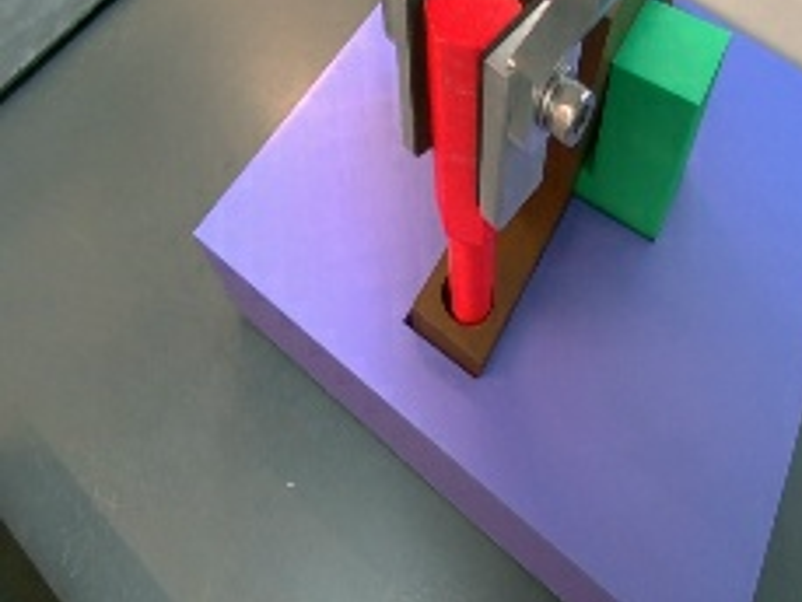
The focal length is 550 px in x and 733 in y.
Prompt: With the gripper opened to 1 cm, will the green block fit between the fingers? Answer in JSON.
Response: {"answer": false}

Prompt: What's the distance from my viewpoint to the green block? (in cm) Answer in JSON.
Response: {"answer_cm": 18.2}

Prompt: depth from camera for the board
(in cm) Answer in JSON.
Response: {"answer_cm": 17.9}

